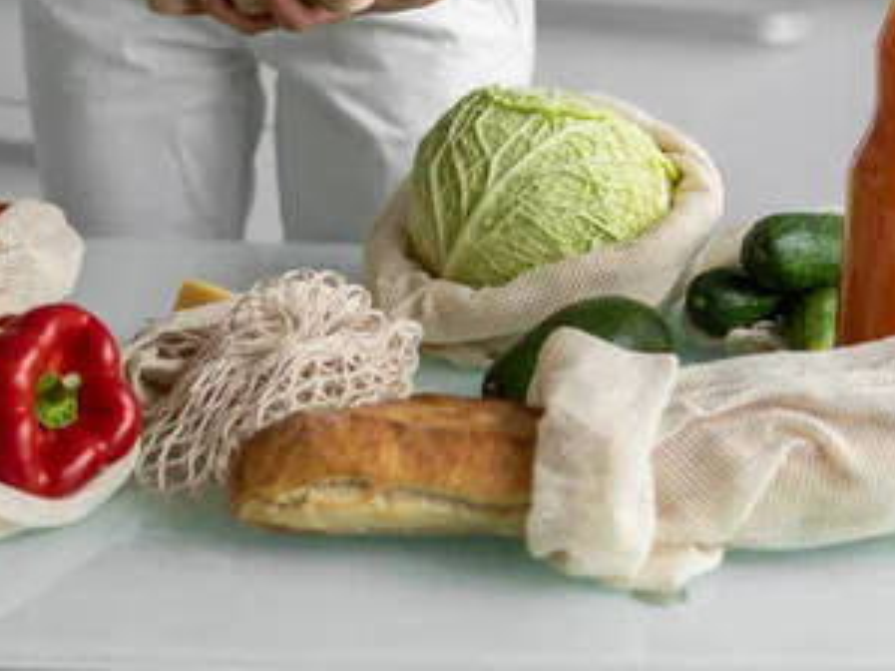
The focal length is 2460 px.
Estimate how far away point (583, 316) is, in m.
1.31
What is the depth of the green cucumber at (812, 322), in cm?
142.9
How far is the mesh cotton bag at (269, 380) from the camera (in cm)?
129.9
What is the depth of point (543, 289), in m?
1.45
